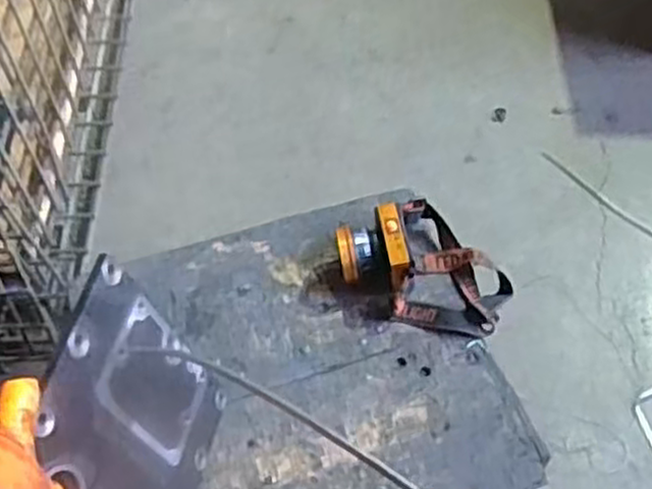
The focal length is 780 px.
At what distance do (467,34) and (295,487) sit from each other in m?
0.971

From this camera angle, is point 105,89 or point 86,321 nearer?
point 86,321

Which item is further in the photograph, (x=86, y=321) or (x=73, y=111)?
(x=73, y=111)

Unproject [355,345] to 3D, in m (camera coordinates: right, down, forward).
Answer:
(0.028, 0.097, 0.738)

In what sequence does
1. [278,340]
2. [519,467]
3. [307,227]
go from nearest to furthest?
[519,467] < [278,340] < [307,227]

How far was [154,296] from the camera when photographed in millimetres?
767

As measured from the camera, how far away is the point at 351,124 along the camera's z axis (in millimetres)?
1300

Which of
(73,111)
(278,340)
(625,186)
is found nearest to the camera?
(278,340)

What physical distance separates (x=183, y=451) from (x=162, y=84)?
83.7cm

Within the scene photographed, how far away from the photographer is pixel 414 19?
4.652 ft

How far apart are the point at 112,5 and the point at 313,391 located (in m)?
0.774

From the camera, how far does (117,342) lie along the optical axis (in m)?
0.561

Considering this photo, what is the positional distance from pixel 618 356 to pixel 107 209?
0.764m

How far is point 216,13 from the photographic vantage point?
147.6 centimetres

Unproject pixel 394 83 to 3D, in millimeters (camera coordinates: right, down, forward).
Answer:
(117, -264, 1330)

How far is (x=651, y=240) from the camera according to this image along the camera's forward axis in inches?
44.28

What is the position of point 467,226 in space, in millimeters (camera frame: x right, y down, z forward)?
(211, -25, 1164)

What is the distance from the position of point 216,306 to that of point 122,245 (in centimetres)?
45.5

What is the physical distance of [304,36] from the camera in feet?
4.641

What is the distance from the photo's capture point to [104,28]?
1.200 meters

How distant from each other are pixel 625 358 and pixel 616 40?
24.64 inches

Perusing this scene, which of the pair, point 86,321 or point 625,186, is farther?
point 625,186

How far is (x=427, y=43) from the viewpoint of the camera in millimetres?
1380
